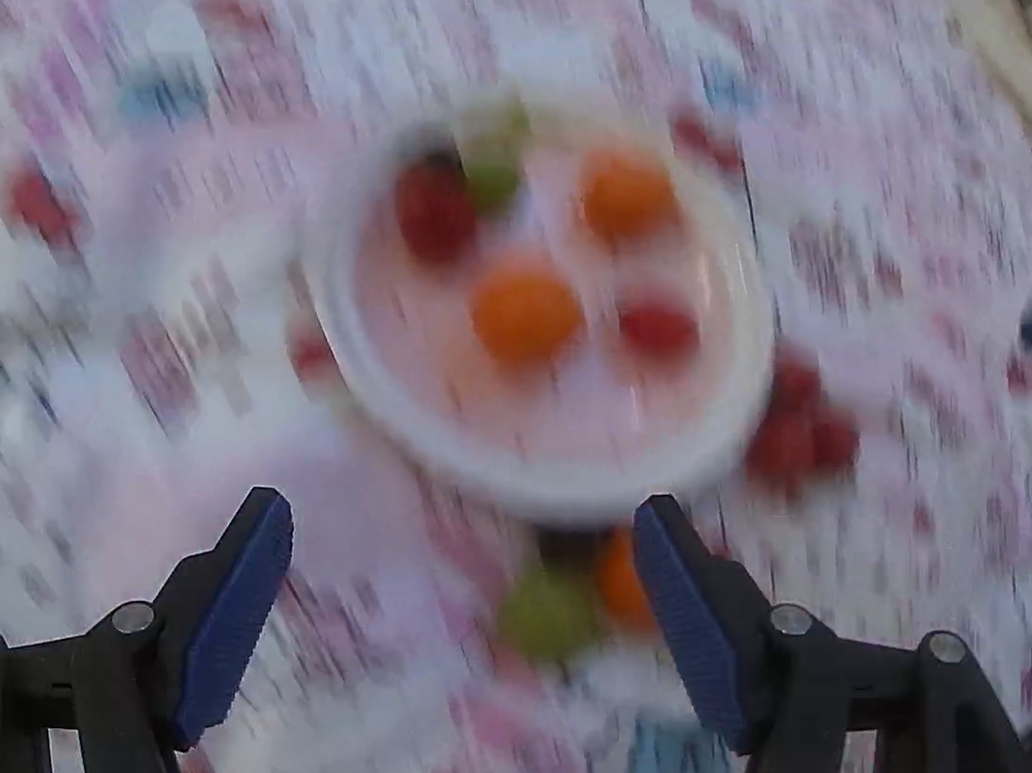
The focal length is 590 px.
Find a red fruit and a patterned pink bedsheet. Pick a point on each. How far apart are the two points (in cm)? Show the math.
Red fruit: at (437, 217), depth ≈ 21.2 cm
Patterned pink bedsheet: at (35, 354), depth ≈ 18.2 cm
Difference in the image plane ≈ 16.2 cm
Depth difference = 21.2 - 18.2 = 3.0 cm
Straight-line distance = sqrt(difference in the image plane^2 + depth difference^2) = sqrt(16.2^2 + 3.0^2) = 16.5 cm
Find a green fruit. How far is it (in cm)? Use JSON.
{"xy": [549, 617], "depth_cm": 17.1}
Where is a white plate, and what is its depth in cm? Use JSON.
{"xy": [549, 492], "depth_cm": 18.6}
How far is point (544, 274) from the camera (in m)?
0.206
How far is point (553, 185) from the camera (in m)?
0.270
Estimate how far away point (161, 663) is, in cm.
6.5
